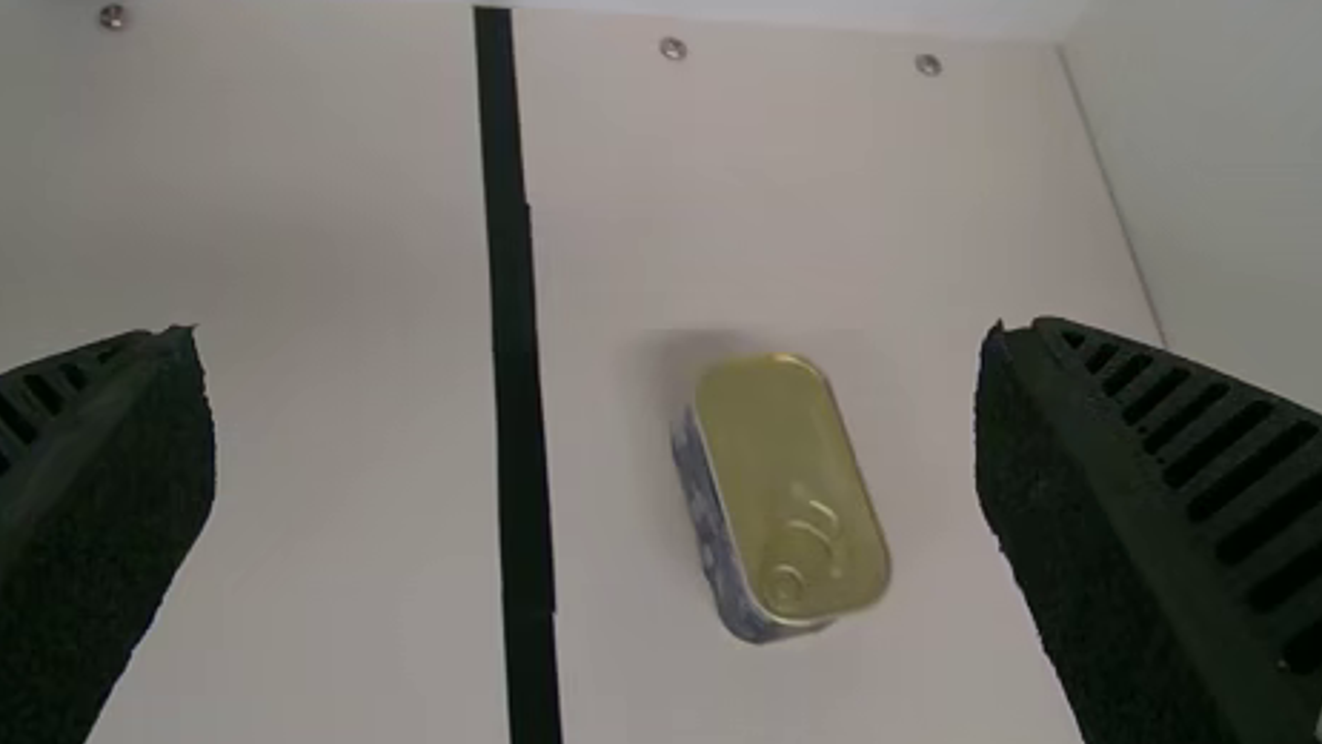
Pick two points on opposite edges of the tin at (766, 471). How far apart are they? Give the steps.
Physical span ≈ 10.2 cm
Endpoints: (729, 359), (819, 628)
Span in the image = sqrt((819 - 729)^2 + (628 - 359)^2) = 284 px
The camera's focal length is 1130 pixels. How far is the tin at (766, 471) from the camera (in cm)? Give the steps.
Depth = focal length * physical span / span in the image = 1130 * 10.2 / 284 = 40.6 cm
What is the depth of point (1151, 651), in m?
0.076
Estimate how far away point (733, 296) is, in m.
0.498
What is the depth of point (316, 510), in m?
0.411
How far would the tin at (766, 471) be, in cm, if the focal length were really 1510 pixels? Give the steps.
Depth = focal length * physical span / span in the image = 1510 * 10.2 / 284 = 54.2 cm
